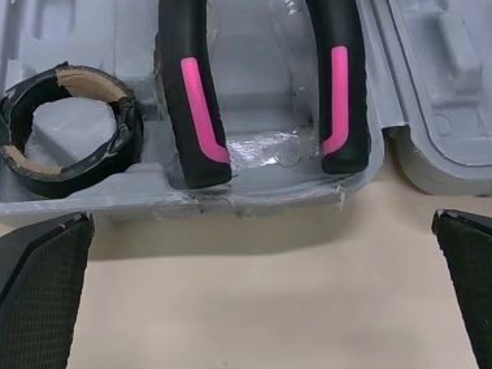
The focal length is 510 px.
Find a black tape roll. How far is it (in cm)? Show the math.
Location: (64, 82)
Edges: (3, 155), (135, 101)
Span in the image = sqrt((135 - 3)^2 + (155 - 101)^2) = 143 px
True span: about 4.2 cm
Distance = focal length * true span / span in the image = 510 * 4.2 / 143 = 15.0 cm
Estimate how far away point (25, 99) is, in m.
0.158
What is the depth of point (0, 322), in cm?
6.3
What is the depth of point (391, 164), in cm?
16.3
